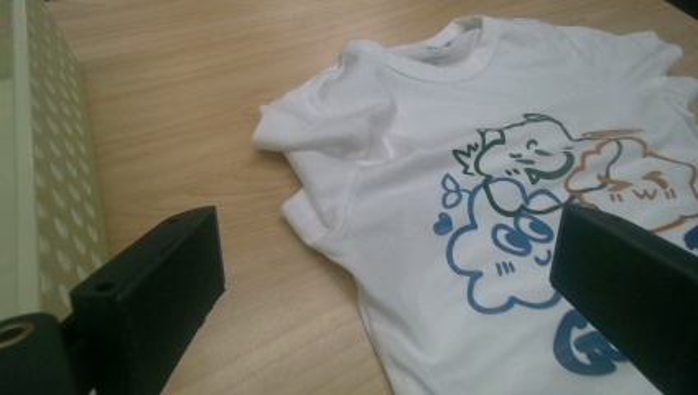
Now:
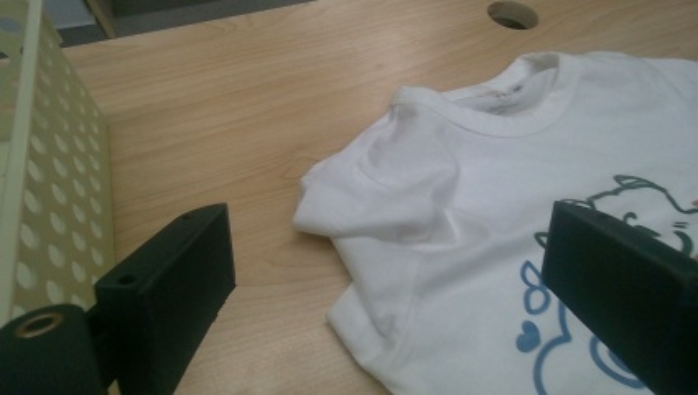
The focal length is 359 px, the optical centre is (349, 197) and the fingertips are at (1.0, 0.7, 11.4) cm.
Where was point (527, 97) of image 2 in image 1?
[455, 51]
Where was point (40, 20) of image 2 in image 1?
out of view
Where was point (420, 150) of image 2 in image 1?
[361, 87]
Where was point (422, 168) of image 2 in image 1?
[362, 101]
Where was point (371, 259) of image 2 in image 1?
[317, 167]
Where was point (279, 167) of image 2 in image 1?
[242, 105]
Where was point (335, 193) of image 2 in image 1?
[288, 117]
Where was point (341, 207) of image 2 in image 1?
[294, 128]
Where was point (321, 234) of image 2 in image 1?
[276, 150]
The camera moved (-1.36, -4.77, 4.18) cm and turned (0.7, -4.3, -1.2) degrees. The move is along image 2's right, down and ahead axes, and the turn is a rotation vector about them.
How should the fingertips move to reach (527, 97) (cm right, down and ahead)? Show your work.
In image 1: (455, 51)
Lens distortion: small
Without the rotation = (455, 51) rotated by (-0.7, 4.3, 1.2) degrees = (487, 55)
Disparity in y = 55 - 97 = -42 px
Pixels from centre = 55 - 197 = -142 px
Depth = (focal length * move down - pixels from centre * move ahead) / disparity = (359 * (-4.77) - (-142) * 4.18) / (-42) = (-1712.43 - (-593.56)) / (-42) = -1118.87 / (-42) = 26.6 cm
Right of the camera ≈ 13.3 cm
Down from the camera ≈ -7.5 cm
From the fingertips = (right, down, depth) - fingertips = (13.3, -7.5, 26.6) - (1.0, 0.7, 11.4) = (12.3, -8.2, 15.2) cm
Between the fingers? no
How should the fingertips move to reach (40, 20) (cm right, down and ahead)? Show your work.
In image 1: out of view, so can't triangulate
Depth by eye ≈ 17.3 cm
Right of the camera = (x - centre x) * depth / focal length = (40 - 349) * 17.3 / 359 = -14.9 cm
Down from the camera = (y - centre y) * depth / focal length = (20 - 197) * 17.3 / 359 = -8.5 cm
From the fingertips = (right, down, depth) - fingertips = (-14.9, -8.5, 17.3) - (1.0, 0.7, 11.4) = (-15.9, -9.2, 5.9) cm
Between the fingers? no
